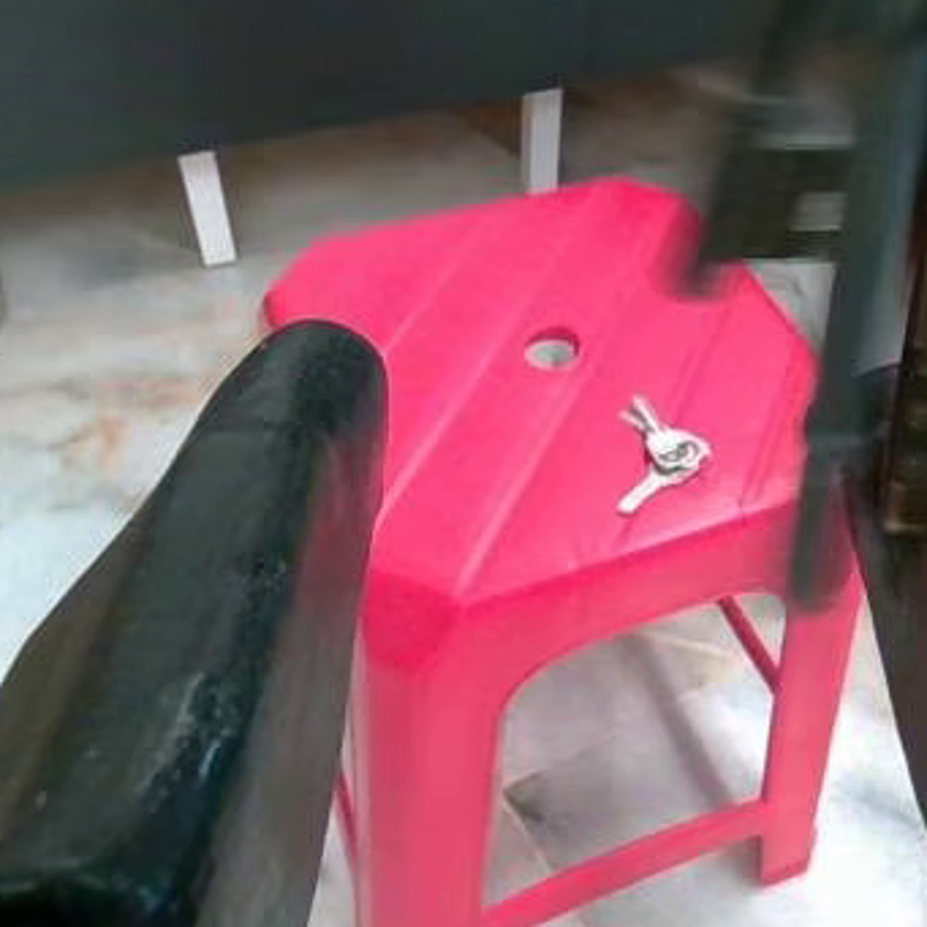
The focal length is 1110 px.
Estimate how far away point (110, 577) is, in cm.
6.5
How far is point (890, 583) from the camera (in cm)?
8.6
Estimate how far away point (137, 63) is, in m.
0.959
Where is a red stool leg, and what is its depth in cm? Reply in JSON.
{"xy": [425, 729], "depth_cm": 49.0}
